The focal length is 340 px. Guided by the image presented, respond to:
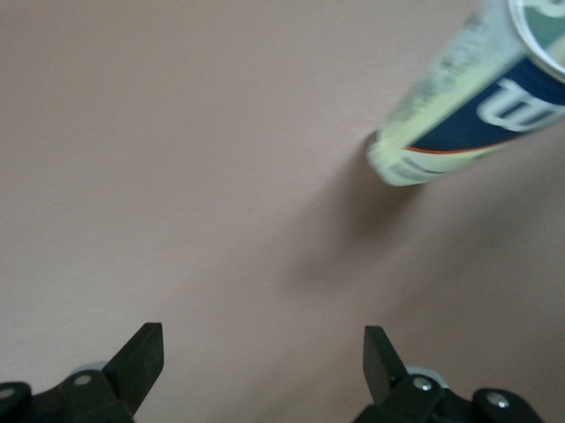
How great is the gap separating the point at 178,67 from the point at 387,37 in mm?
213

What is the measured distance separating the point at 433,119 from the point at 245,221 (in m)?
0.180

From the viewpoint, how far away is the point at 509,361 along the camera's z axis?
1.044 ft

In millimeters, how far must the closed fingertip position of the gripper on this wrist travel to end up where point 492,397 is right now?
98

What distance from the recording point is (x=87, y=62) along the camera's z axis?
12.91 inches

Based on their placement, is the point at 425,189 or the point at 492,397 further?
the point at 425,189

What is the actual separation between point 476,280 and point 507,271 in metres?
0.033

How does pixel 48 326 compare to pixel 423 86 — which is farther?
pixel 48 326

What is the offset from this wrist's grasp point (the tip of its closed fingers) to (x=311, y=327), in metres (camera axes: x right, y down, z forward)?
(0.034, 0.040, 0.148)

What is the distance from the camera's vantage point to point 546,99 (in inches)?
6.01

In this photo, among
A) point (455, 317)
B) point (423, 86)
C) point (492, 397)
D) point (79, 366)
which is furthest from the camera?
point (455, 317)

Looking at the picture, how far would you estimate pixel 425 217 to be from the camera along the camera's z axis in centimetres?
33.0

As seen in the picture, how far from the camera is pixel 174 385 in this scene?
29.9 cm

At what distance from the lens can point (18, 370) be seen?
294 millimetres

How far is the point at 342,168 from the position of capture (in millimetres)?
331

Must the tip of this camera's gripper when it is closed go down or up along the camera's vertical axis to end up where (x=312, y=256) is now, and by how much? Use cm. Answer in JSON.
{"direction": "up", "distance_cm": 2.3}

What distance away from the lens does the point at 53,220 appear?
309 millimetres

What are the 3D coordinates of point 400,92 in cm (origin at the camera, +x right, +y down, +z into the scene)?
(11.6, -12.4, 34.3)

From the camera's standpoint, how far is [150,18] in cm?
33.7

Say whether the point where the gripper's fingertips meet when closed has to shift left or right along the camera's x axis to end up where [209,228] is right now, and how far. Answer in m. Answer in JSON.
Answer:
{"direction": "left", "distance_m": 0.060}

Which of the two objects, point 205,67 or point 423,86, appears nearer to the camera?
point 423,86

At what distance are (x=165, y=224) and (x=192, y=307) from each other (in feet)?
0.261

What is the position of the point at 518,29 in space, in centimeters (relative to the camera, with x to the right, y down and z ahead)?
(9.5, -7.6, 13.8)

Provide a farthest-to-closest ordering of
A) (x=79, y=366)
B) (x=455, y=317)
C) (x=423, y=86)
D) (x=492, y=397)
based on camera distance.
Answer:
1. (x=455, y=317)
2. (x=79, y=366)
3. (x=423, y=86)
4. (x=492, y=397)

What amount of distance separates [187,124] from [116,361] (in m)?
0.253

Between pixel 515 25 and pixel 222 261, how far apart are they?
26.1 centimetres

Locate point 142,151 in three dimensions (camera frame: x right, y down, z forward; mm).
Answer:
(-135, -61, 321)
